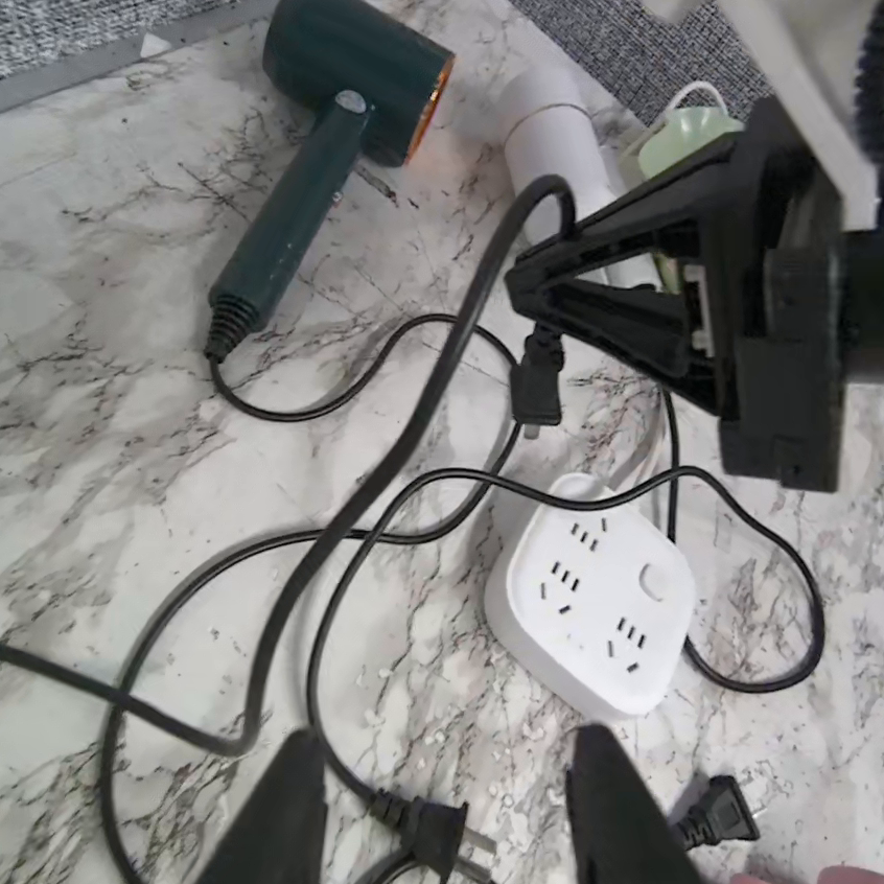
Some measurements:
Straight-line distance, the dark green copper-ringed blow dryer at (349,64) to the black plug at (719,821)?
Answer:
42.9 cm
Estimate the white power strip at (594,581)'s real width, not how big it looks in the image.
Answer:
9.7 cm
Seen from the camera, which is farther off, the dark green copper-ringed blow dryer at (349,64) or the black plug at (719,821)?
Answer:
The dark green copper-ringed blow dryer
